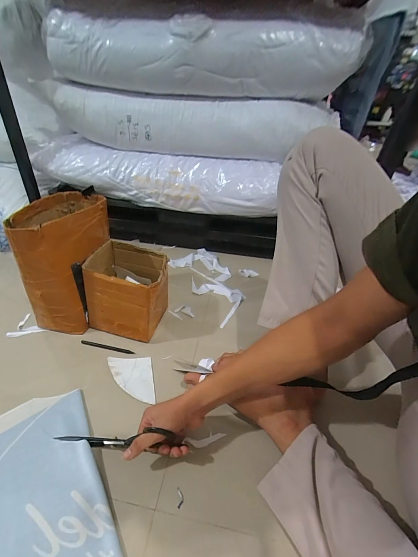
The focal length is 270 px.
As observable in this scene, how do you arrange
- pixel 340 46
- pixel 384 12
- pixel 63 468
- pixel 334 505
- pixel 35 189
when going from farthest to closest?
pixel 384 12 → pixel 35 189 → pixel 340 46 → pixel 63 468 → pixel 334 505

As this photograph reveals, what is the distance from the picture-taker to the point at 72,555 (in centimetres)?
30.6

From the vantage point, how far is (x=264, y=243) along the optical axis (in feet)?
3.344

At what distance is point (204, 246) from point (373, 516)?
869 millimetres

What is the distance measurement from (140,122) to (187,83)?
185mm

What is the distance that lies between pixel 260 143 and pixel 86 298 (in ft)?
2.404

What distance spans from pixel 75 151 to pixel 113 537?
1.141m

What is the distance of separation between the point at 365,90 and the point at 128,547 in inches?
97.02

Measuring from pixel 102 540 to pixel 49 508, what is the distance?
95 millimetres

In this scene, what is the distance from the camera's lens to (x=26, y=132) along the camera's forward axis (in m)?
1.115

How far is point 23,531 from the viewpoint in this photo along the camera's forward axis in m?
0.320

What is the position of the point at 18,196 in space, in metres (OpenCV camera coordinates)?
(-0.750, -0.310, 1.056)

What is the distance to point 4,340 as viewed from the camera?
616 mm

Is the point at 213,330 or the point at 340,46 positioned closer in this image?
the point at 213,330

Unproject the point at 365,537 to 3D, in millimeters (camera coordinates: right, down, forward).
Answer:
(188, 312, 303)

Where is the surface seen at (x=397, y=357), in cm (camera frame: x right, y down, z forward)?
(32.6, 14.3, 48.3)

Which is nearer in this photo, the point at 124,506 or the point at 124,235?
the point at 124,506

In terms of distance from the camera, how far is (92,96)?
98.4 centimetres

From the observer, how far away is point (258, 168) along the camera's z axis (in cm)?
95.8

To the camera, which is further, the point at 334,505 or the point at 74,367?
the point at 74,367

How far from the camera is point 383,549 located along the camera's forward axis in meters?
0.291

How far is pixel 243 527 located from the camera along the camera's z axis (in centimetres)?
35.6

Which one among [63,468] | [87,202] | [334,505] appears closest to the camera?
[334,505]
